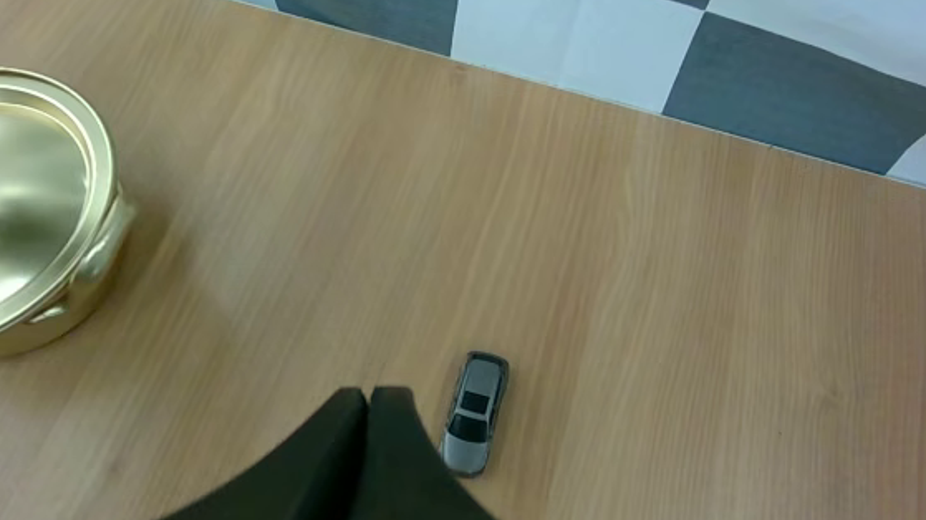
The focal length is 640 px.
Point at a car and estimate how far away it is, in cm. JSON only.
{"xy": [482, 380], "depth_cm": 34.9}
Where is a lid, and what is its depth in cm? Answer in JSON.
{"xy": [15, 131], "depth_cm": 36.1}
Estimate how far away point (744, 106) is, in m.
0.435
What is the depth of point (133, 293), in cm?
38.6
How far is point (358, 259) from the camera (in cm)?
40.0
